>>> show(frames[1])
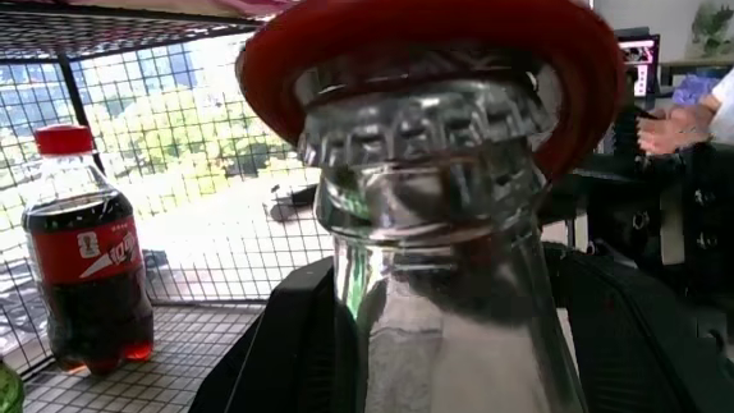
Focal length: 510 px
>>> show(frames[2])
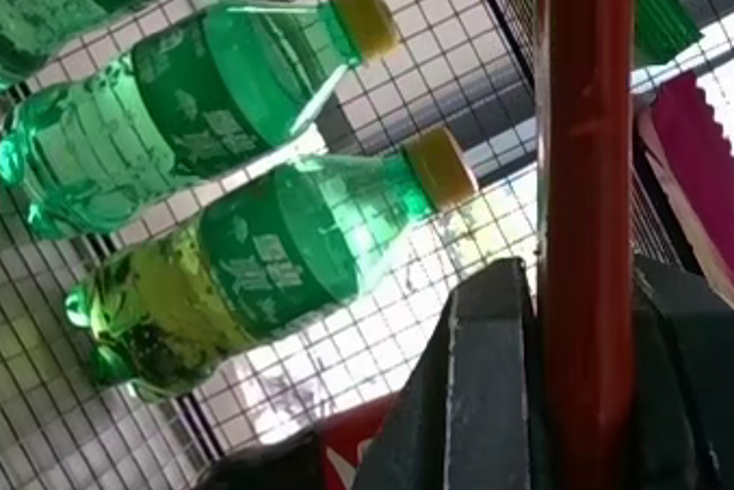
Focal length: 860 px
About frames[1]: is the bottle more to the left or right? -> Left.
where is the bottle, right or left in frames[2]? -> Left.
